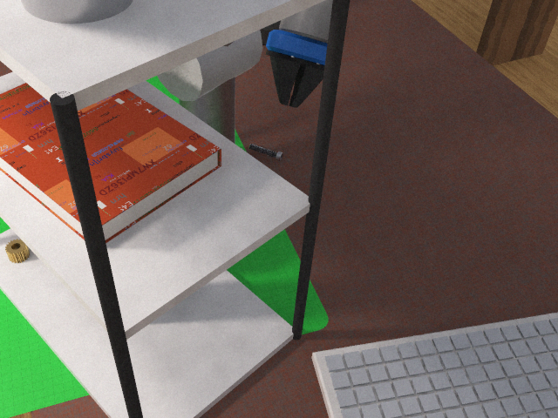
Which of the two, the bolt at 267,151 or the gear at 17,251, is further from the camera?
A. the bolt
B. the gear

A.

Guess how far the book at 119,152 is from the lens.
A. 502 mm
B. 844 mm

A.

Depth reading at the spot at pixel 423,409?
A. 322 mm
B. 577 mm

B.

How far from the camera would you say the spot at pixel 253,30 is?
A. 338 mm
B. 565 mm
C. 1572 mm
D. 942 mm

A.

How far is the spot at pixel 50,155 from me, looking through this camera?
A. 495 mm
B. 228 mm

A.

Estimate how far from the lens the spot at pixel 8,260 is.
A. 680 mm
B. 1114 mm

A.

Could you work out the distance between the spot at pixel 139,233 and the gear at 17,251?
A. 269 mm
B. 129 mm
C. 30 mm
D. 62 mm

A.

